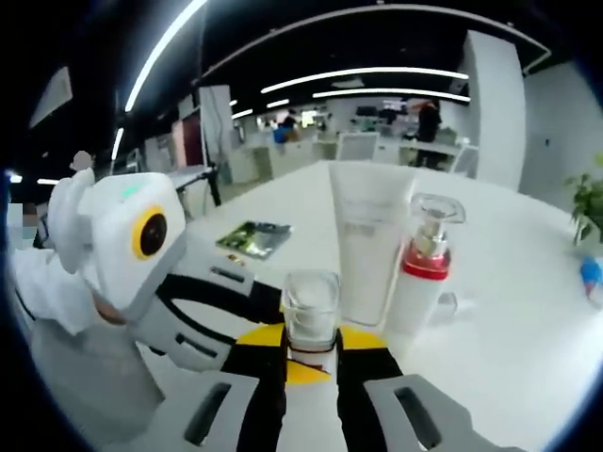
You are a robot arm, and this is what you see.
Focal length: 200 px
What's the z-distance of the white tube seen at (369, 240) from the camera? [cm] It's roughly 14.2 cm from the lens.
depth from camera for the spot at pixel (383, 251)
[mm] Around 141 mm.
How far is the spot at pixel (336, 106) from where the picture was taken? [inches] Around 139.7 in.
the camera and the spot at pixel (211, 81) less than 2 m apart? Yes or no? no
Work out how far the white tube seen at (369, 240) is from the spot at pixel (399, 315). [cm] They're about 7.4 cm apart.
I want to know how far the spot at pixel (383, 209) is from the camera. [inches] Roughly 5.1 in from the viewpoint.
